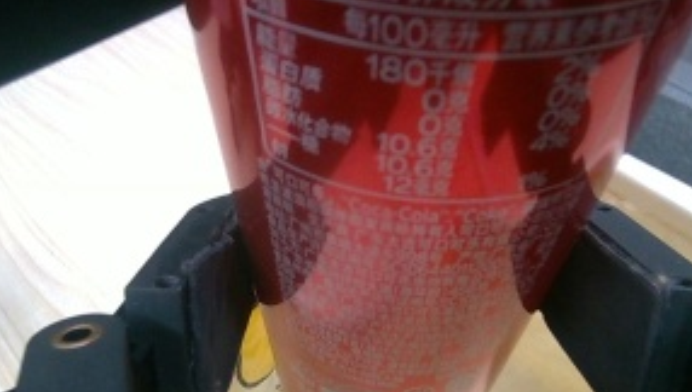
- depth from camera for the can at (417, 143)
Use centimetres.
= 5.0
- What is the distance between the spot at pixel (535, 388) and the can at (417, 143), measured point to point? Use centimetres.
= 24.5
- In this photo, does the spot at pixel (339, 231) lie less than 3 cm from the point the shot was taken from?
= Nope.
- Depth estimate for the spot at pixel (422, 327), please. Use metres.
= 0.071
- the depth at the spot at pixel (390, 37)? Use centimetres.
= 4.3
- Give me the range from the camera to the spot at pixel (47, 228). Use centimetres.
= 33.5
